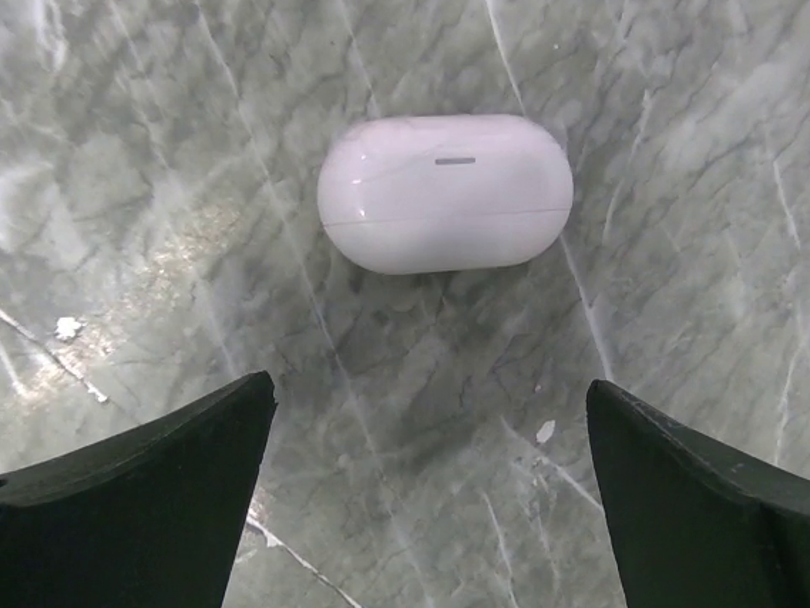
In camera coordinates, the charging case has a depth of 13.8 cm.
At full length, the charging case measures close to 6.7 cm.
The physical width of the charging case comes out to 3.9 cm.
